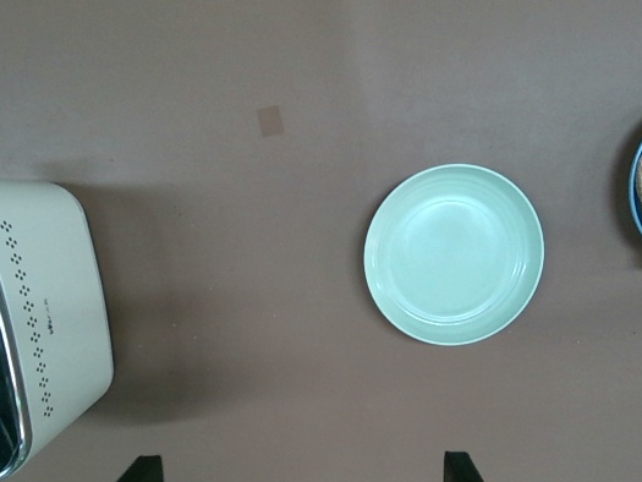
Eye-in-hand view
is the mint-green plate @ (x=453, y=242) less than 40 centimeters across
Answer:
Yes.
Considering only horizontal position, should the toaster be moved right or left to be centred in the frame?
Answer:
Right.
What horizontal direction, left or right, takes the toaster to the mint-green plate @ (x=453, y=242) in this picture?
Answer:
Right.
